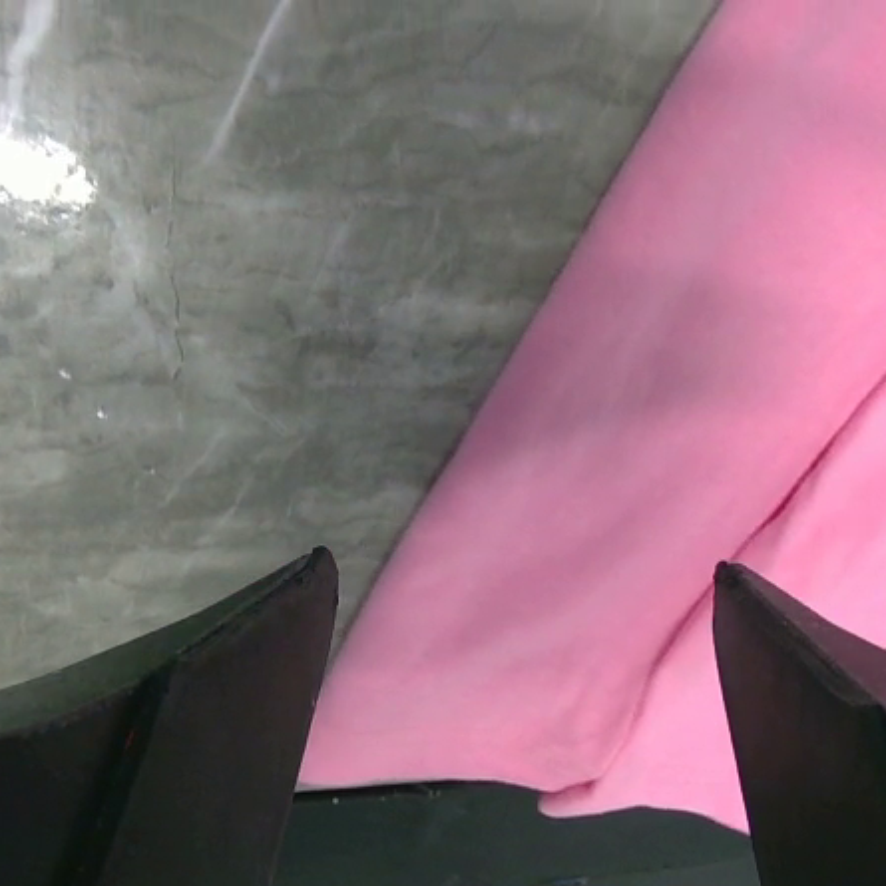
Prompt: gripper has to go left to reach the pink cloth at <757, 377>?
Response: no

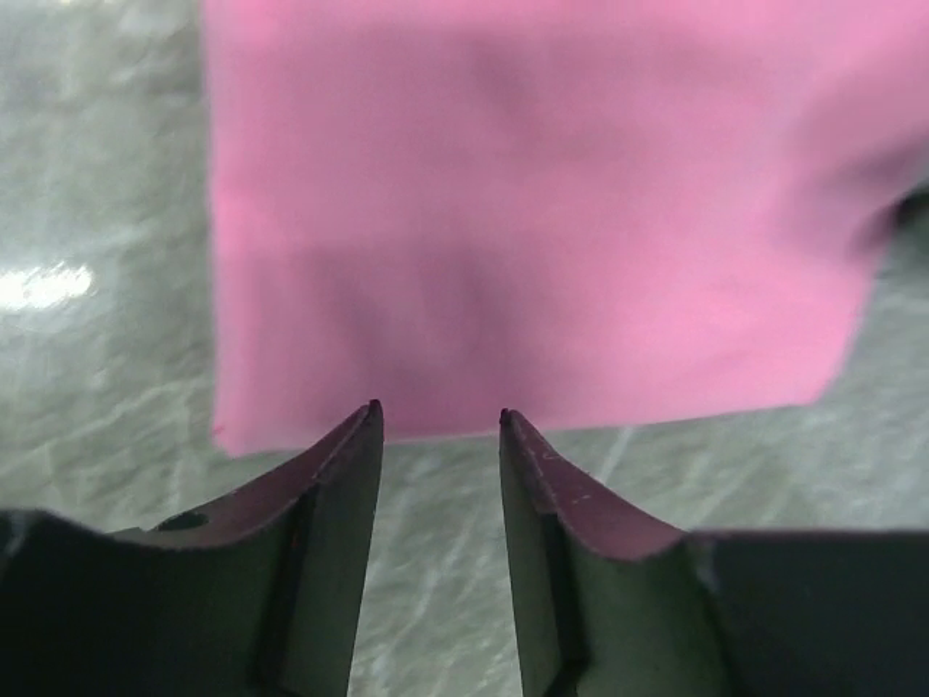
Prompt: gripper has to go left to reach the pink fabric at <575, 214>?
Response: no

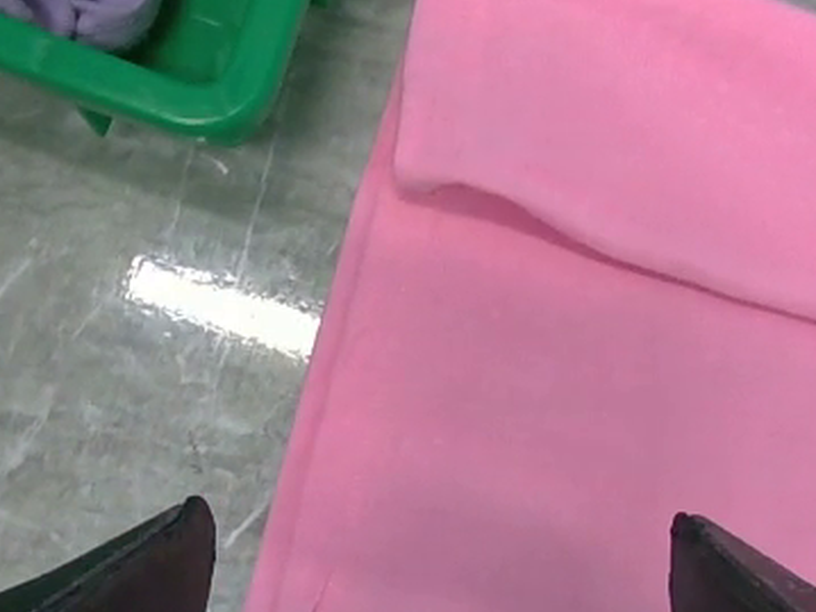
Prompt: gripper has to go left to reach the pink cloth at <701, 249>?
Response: no

